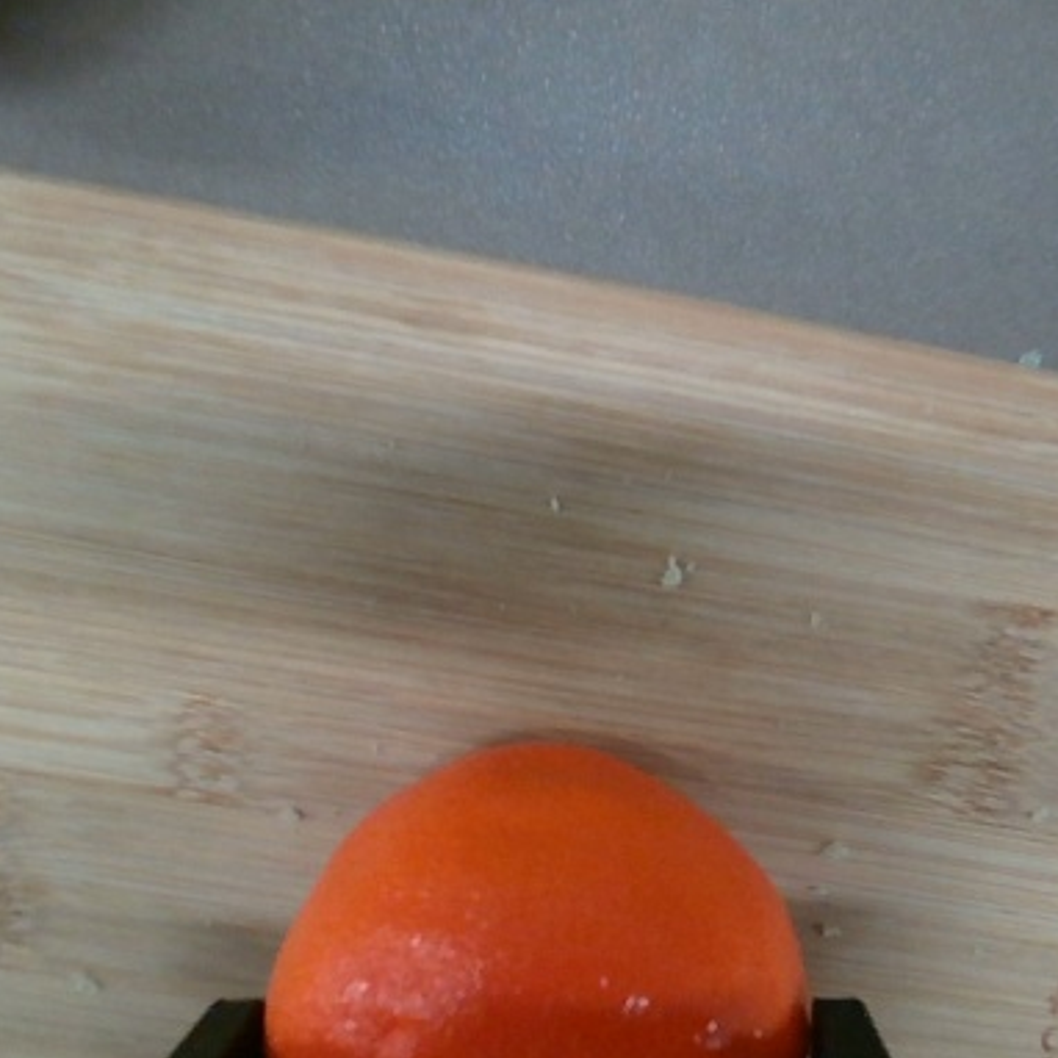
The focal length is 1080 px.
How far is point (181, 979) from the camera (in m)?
0.18
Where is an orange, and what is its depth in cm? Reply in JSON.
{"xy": [538, 992], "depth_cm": 12.6}
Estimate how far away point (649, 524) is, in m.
0.16
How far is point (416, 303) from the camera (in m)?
0.15
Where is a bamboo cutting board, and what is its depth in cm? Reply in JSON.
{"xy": [261, 519], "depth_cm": 16.1}
